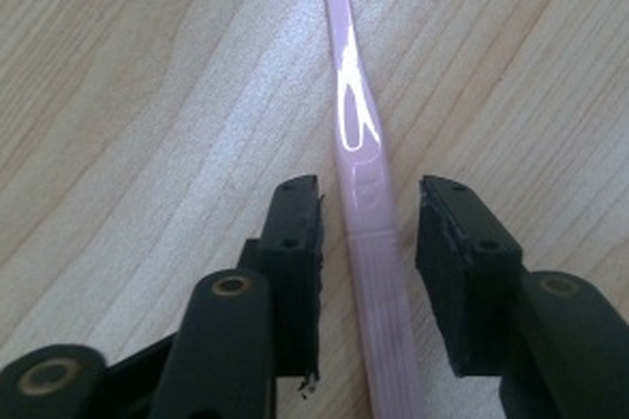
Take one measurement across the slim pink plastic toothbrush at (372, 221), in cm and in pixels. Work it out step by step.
Real span ≈ 1.3 cm
Opposite edges: (347, 225), (396, 218)
Span in pixels = √((396 - 347)² + (225 - 218)²) = 49 px
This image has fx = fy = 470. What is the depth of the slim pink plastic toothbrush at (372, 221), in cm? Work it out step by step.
Distance from the camera = focal length × real span / span in pixels = 470 × 1.3 / 49 = 12.5 cm
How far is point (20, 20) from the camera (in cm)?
11.6
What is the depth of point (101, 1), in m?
0.12
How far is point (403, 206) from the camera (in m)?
0.12
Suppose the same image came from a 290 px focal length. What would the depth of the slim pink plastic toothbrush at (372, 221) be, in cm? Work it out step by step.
Distance from the camera = focal length × real span / span in pixels = 290 × 1.3 / 49 = 7.7 cm
